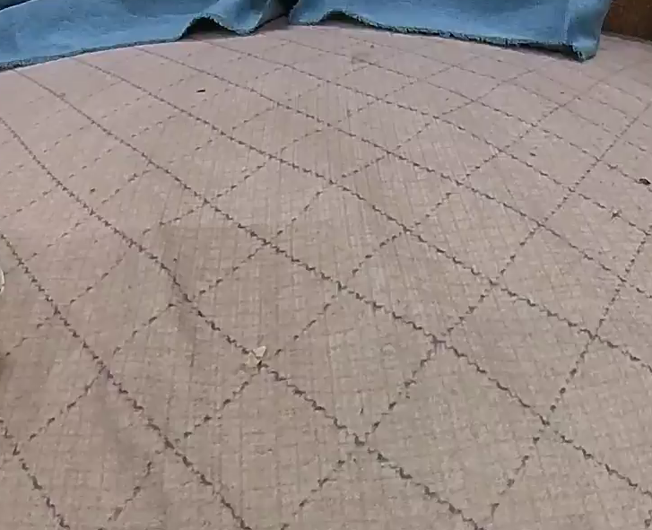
From the camera, how far is point (226, 403)? Use inches. Roughly is fine. Just the number. -> 5
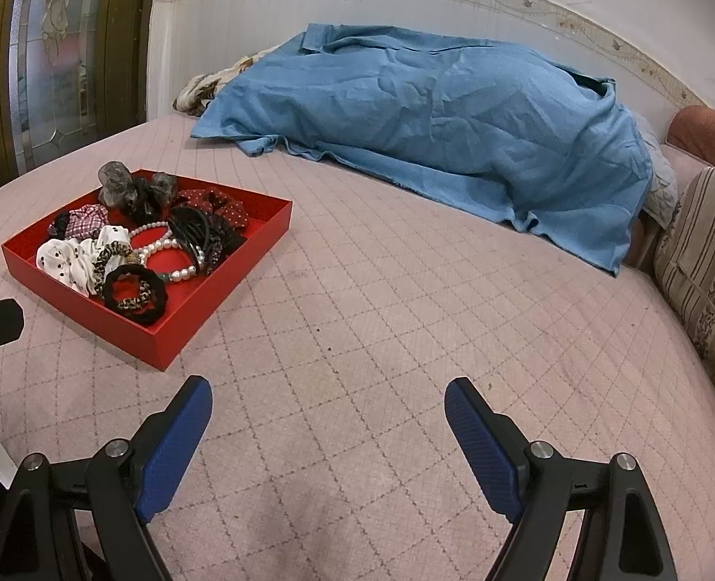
From the camera, how far is point (221, 372)? Use inches. Roughly is fine. Just the number. -> 8
